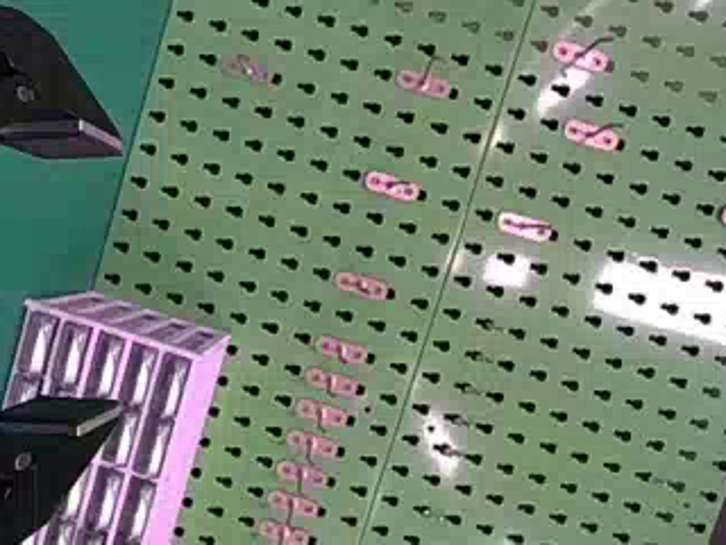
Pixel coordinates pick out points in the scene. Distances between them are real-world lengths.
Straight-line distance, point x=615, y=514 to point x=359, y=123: 694mm.
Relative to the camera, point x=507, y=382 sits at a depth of 736mm.
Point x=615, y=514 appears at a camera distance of 752mm.
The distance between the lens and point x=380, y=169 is 713mm.
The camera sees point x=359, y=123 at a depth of 709mm.
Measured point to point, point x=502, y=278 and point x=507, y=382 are 155mm apart.
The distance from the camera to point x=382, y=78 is 731mm.
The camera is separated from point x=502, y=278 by 726mm.
